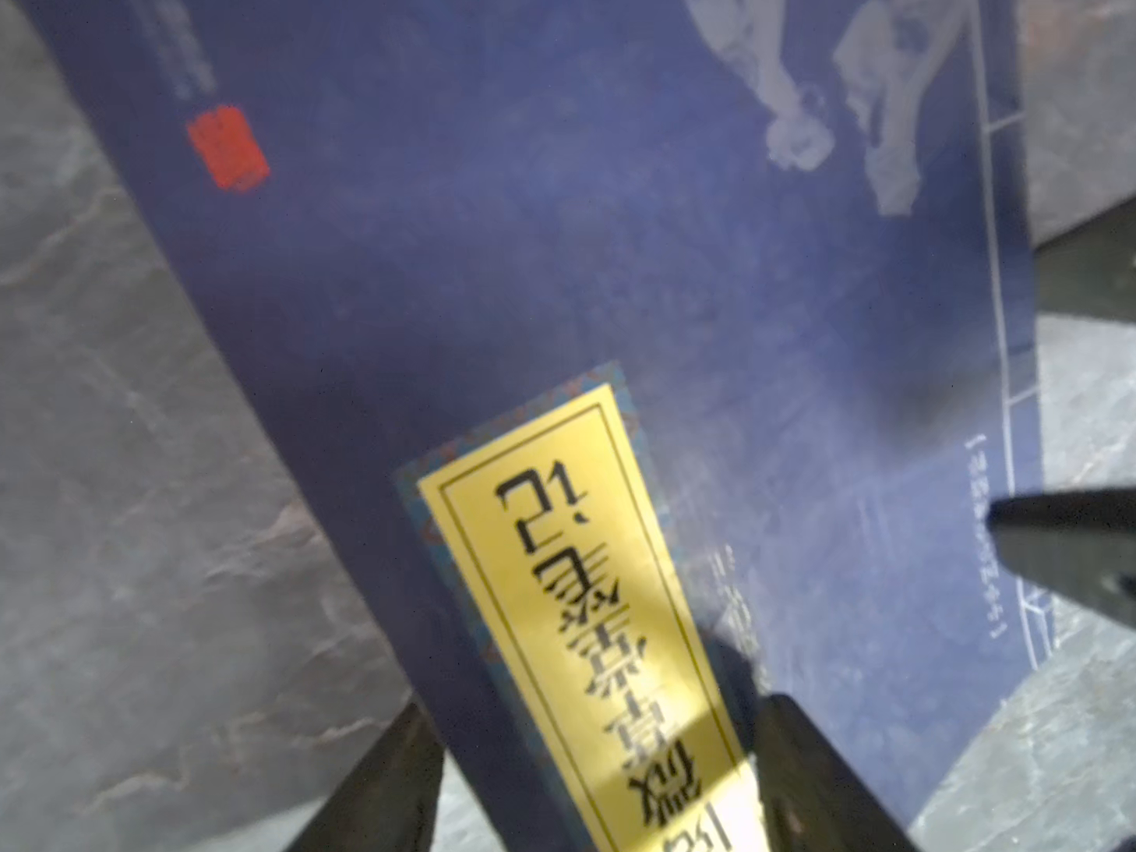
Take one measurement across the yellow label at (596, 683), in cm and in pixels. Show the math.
Physical size ≈ 3.1 cm
Endpoints: (532, 716), (697, 633)
Size in pixels = √((697 - 532)² + (716 - 633)²) = 185 px
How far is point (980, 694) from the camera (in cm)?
13.4
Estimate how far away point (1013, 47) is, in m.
0.10
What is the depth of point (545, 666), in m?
0.08
